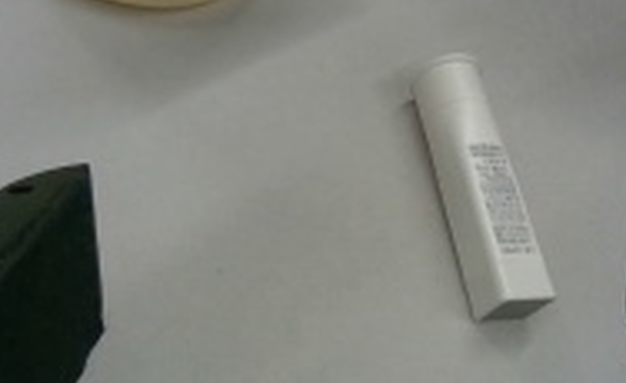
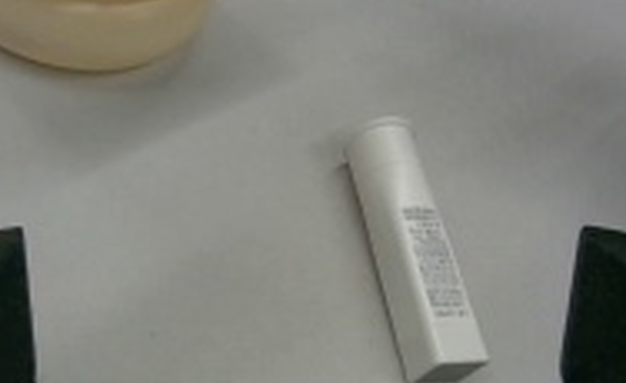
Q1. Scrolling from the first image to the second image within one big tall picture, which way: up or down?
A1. up

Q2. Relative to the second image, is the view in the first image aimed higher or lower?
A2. lower

